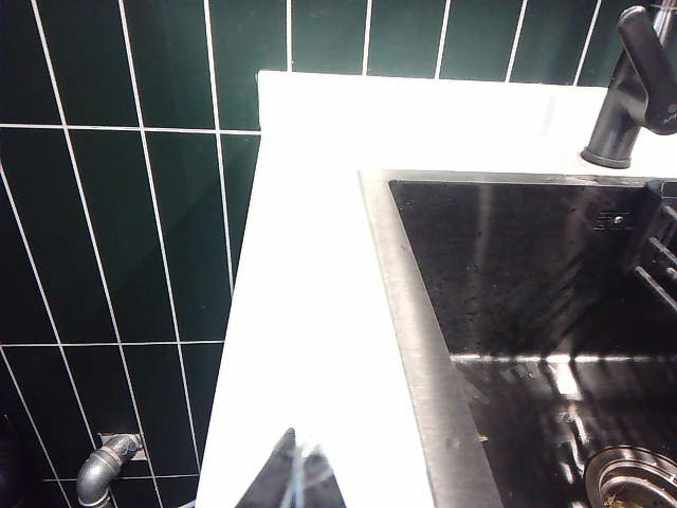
(1) What's the range from the camera to the surface at x=119, y=199 (cm)? Roughly is fine.
Solution: 55
(2) Which is closest to the camera between the metal pipe elbow seen at x=107, y=470 and the surface at x=214, y=147?
Solution: surface at x=214, y=147
(3) Distance of the surface at x=132, y=451 from camera < 180cm? (Y/N)
Solution: Y.
(4) what is distance of the surface at x=550, y=160 to the camera
In cm, please. Roughly is fine.
Solution: 48
(5) Give the depth of the surface at x=127, y=259 relative to the camera. In cm, please. Roughly is fine.
Solution: 59
